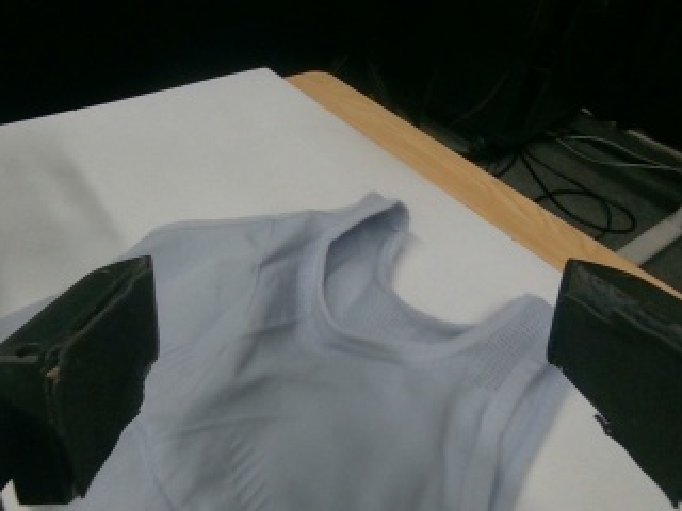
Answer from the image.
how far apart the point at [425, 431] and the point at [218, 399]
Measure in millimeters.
Straight line: 116 millimeters.
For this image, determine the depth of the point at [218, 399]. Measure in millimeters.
It's roughly 250 millimeters from the lens.
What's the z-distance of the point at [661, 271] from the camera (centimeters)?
Depth: 146.6 centimeters.
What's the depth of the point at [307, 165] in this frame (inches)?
Somewhere near 18.5 inches.
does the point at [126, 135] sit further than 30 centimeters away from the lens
Yes
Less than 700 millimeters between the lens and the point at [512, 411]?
Yes
